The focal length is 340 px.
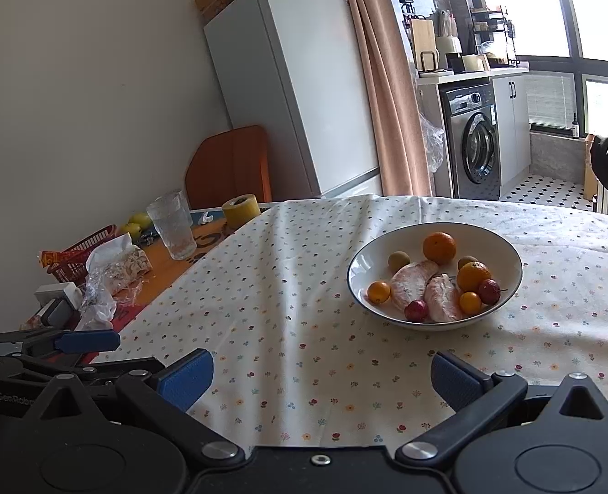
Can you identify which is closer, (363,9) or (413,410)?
(413,410)

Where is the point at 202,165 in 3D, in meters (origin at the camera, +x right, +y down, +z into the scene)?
(-0.448, -0.361, 1.431)

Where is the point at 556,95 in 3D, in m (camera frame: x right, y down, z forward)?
(1.965, -1.256, 1.942)

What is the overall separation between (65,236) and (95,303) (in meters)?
0.869

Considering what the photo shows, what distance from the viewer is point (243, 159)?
131.7 cm

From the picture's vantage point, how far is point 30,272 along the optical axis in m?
1.057

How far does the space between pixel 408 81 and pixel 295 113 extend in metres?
0.531

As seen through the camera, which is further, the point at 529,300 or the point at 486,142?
the point at 486,142

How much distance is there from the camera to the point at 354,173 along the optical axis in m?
1.314

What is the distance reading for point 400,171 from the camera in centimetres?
137.6

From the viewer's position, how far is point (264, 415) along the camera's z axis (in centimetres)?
29.3

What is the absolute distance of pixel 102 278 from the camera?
583mm

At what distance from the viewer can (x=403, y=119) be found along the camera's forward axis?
4.291 feet

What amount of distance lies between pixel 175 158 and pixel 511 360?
147.0 cm

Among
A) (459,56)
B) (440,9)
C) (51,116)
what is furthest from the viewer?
(440,9)

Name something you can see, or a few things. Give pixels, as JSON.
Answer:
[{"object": "red basket", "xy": [82, 255]}]

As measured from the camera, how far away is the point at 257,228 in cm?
68.5

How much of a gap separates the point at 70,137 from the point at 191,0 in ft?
2.708
